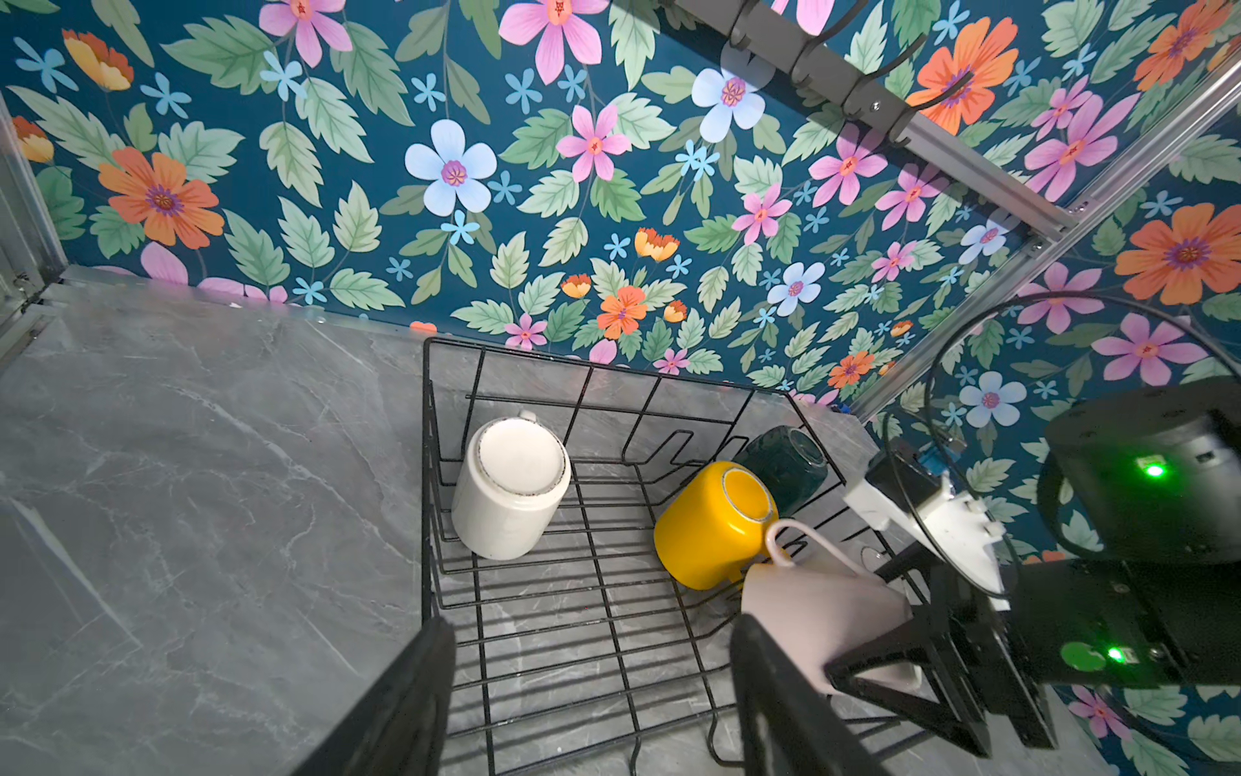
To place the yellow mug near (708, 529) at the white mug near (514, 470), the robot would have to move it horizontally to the left in the image.
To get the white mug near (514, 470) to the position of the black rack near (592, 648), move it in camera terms 57 mm right, 147 mm down and 41 mm forward.
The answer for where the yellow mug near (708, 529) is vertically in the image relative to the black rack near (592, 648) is up.
